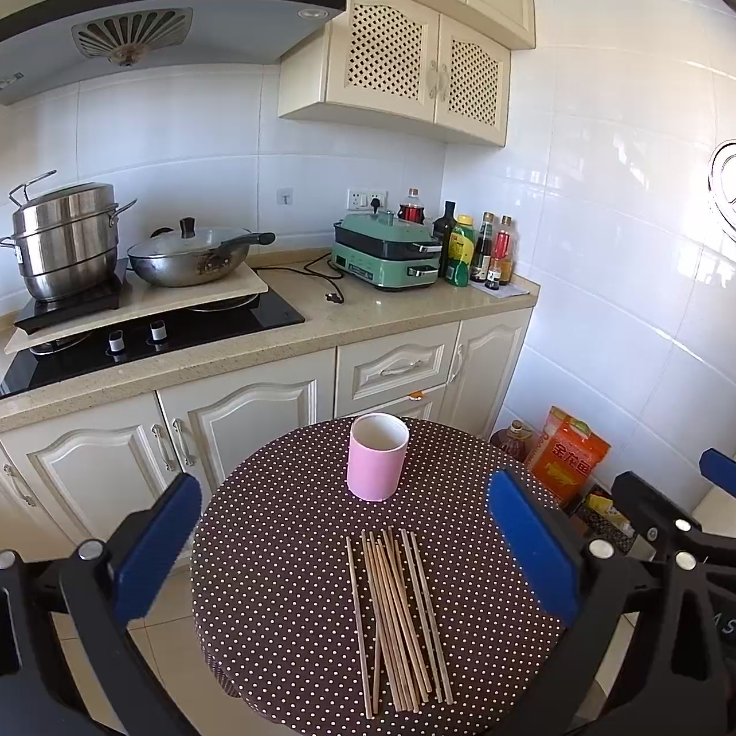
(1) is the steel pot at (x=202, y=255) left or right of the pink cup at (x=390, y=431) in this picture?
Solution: left
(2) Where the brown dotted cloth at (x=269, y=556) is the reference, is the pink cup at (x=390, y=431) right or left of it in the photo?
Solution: right
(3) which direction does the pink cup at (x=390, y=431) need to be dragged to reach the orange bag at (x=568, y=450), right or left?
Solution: right
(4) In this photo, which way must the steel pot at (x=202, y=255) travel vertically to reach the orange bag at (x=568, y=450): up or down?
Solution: down
